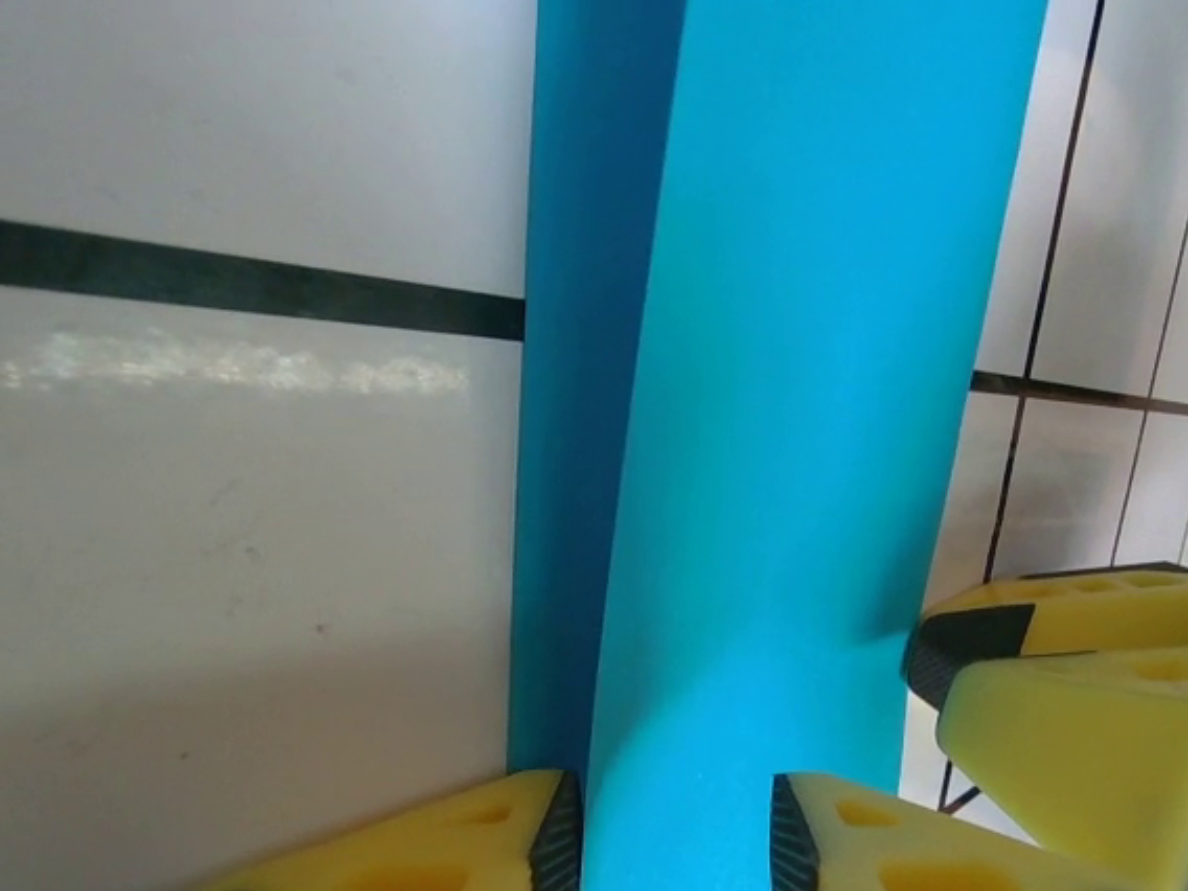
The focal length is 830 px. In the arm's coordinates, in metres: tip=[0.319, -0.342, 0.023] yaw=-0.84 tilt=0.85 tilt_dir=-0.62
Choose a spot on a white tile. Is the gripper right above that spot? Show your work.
White tile: at (331, 134)
Spot straight below the gripper: (617, 773)
Gap right in the image ≈ -0.026 m
Gap up in the image ≈ 0.069 m
Image right, in the arm's axes = (cos(yaw), sin(yaw)) = (cos(-0.84), sin(-0.84)) = (0.667, -0.745)
Image up, in the arm's axes = (-sin(yaw), cos(yaw)) = (0.745, 0.667)
Move = gap right × image right + gap up × image up = -0.026 × (0.667, -0.745) + 0.069 × (0.745, 0.667) = (0.034, 0.065) m
Target = tip + move = (0.319, -0.342) + (0.034, 0.065) = (0.353, -0.277) m
Distance to move = √(0.034² + 0.065²) = 0.073 m
Lined up (within 0.02 m)? 0.073 ≥ 0.02, so no
